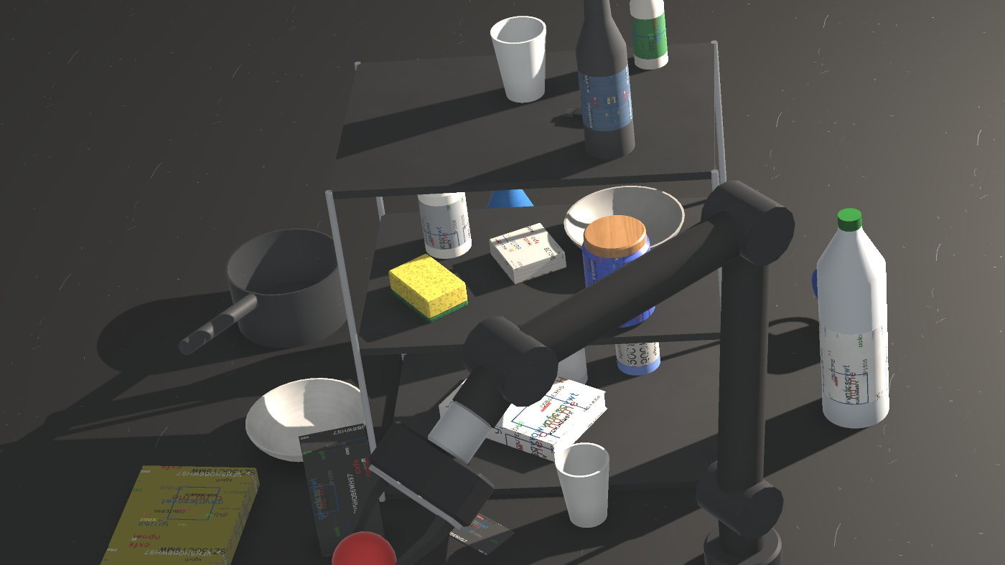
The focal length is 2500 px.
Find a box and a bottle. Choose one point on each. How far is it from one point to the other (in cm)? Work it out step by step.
Box: pixel (337, 482), depth ~ 314.6 cm
Bottle: pixel (853, 327), depth ~ 321.3 cm
Gap across the image ~ 68.5 cm
Depth gap = 321.3 - 314.6 = 6.7 cm
Distance = sqrt(gap across the image**2 + depth gap**2) = sqrt(68.5**2 + 6.7**2) = 68.8 cm
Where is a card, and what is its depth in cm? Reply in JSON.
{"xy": [482, 534], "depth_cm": 321.1}
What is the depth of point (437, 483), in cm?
268.5
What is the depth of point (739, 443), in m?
2.978
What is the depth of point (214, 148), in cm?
407.2
